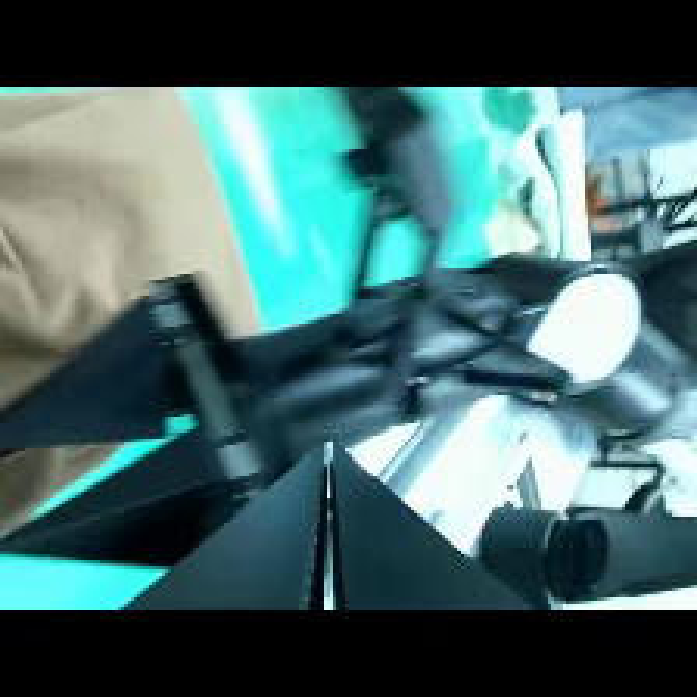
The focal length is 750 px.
What's nearer the camera in this picture, the spot at (521, 418) or the spot at (577, 574)?
The spot at (577, 574) is nearer the lens.

Check which of the spot at (493, 182) and the spot at (269, 275) is farther from the camera.
The spot at (493, 182), it's more distant.

What's nearer the camera in this picture, the spot at (163, 213) or the spot at (533, 110)?
The spot at (163, 213) is the nearer one.

What's the z-distance of the spot at (505, 241) from the camera in millimetres? Roughly is fine.
About 879 millimetres.

In three-dimensional space, how far apart are the spot at (521, 418) and the spot at (163, 213) in millimetres? Roughly is fine.
Around 611 millimetres, point to point.

